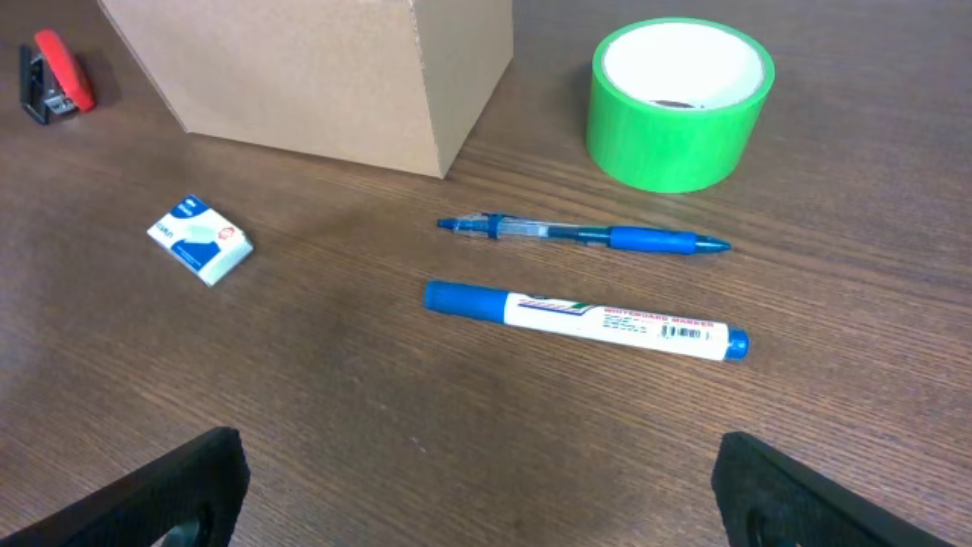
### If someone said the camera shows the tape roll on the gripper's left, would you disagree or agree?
disagree

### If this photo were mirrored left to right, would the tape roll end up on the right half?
no

